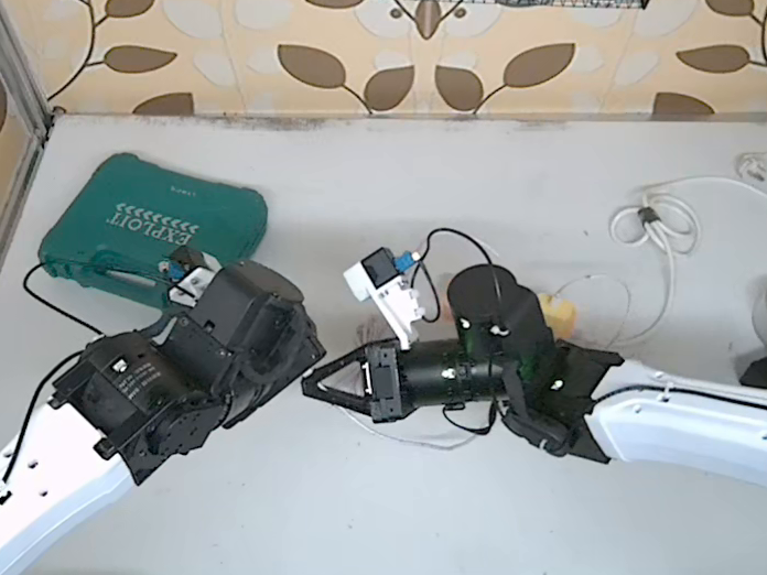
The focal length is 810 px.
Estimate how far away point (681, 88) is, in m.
1.208
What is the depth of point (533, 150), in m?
1.212
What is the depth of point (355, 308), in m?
0.723
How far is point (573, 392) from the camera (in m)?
0.626
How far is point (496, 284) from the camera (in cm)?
64.5
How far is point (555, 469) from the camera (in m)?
0.866
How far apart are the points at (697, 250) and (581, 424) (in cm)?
54.7
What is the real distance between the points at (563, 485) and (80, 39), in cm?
87.4
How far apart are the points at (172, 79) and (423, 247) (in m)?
0.647
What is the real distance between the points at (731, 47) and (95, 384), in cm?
101.6
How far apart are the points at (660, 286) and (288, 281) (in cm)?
62.0
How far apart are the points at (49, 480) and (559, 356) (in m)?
0.410
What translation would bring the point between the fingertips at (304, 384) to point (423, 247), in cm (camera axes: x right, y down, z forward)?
10.7, -12.8, -3.7
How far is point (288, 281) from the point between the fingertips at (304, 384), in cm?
18.7
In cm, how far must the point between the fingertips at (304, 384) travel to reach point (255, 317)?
21.4
